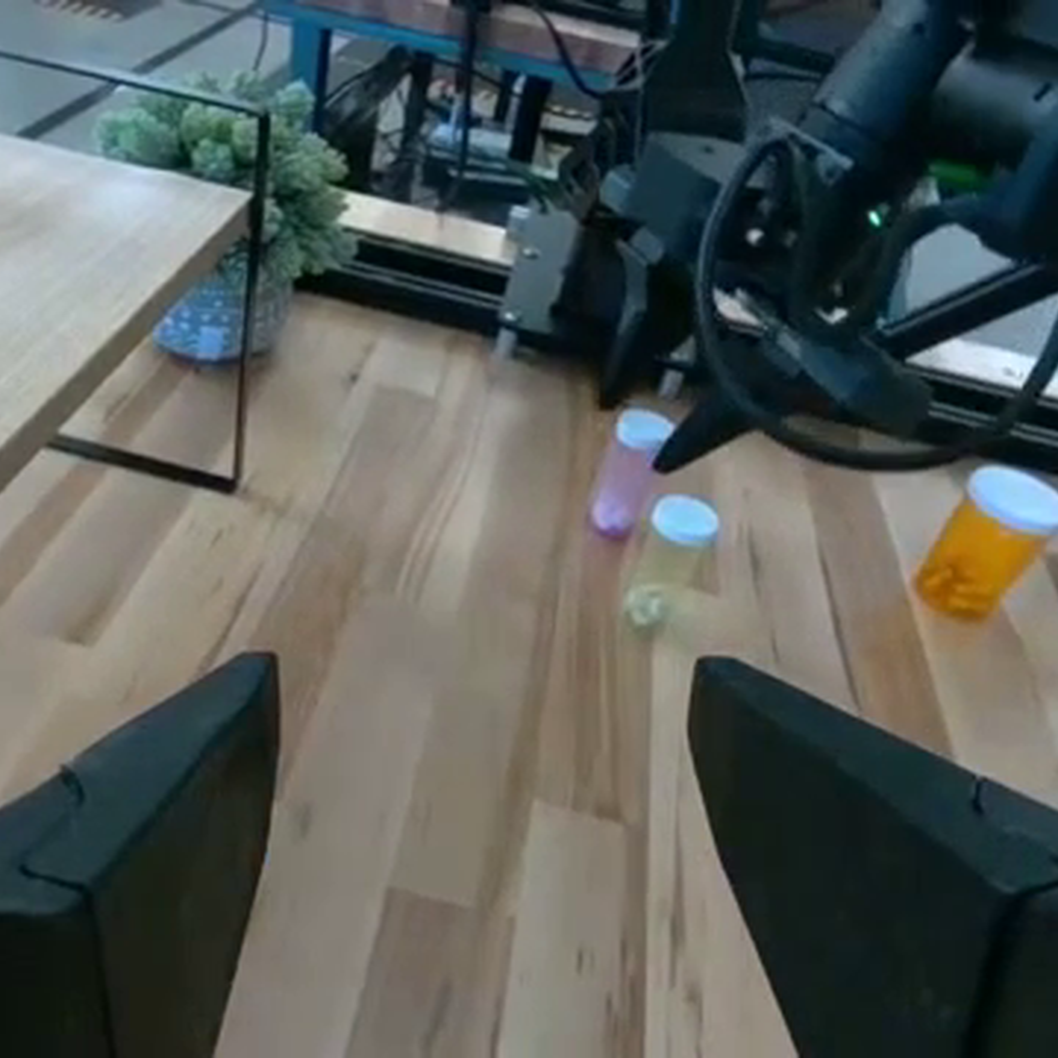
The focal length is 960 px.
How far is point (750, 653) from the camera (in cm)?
42.6
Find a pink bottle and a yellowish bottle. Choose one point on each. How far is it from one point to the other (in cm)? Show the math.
Pink bottle: pixel (642, 427), depth ≈ 44.8 cm
Yellowish bottle: pixel (1009, 515), depth ≈ 43.5 cm
Gap in the image plane ≈ 17.2 cm
Depth gap = 44.8 − 43.5 = 1.3 cm
Total distance = √(gap in the image plane² + depth gap²) = √(17.2² + 1.3²) = 17.2 cm
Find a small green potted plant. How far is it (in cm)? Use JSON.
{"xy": [171, 133], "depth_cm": 46.8}
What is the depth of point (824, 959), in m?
0.080
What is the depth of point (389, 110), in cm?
243.9
